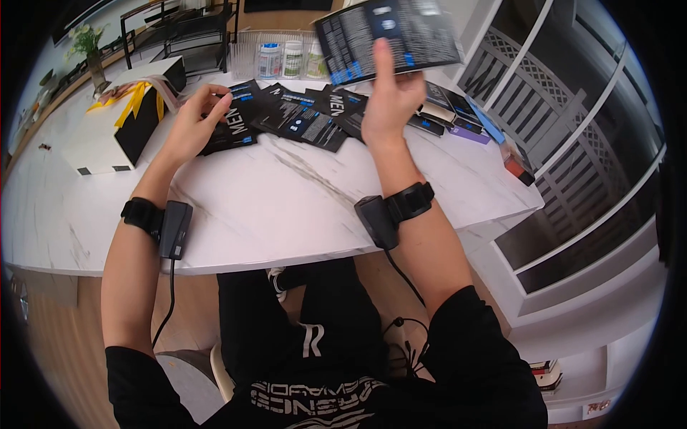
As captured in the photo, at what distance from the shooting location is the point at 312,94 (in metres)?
0.436

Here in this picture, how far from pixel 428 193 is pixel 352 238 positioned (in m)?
0.117

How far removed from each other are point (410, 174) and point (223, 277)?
51.9 centimetres

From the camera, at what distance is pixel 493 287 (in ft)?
3.508

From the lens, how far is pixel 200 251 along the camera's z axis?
0.238 m

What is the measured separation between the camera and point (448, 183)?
39.3 cm

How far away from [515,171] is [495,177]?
0.129 metres

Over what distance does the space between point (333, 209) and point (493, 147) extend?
596 mm

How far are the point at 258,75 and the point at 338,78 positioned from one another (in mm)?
312

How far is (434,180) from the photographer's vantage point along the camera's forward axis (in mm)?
391

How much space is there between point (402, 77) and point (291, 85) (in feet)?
1.006

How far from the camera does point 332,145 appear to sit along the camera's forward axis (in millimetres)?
366

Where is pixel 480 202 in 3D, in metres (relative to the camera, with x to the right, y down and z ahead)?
(0.293, -0.022, 0.384)

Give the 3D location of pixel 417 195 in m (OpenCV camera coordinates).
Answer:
(0.095, -0.021, 0.252)

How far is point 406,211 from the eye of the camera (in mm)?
260

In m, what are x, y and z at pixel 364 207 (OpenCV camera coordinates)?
(0.031, -0.006, 0.257)

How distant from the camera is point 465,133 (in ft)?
1.625

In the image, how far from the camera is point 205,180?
0.287 metres

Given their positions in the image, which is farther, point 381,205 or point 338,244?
point 338,244
